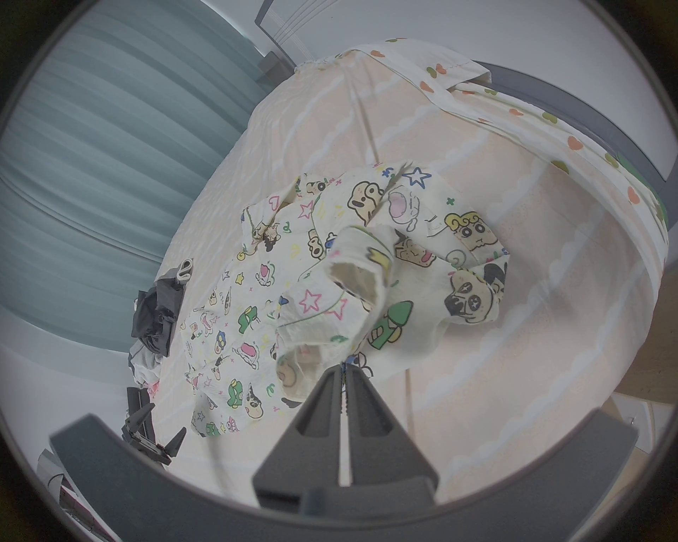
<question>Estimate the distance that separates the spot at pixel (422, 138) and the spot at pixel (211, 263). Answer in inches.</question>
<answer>Roughly 21.1 inches.</answer>
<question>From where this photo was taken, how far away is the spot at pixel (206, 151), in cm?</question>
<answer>Roughly 97.9 centimetres.</answer>
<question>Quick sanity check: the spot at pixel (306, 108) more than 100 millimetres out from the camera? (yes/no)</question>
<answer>Yes.</answer>
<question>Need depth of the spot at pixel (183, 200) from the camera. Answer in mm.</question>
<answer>Roughly 1087 millimetres.</answer>
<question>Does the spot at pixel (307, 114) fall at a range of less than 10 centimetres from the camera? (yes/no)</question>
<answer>No.</answer>
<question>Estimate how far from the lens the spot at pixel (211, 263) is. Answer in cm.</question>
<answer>Roughly 43.8 centimetres.</answer>
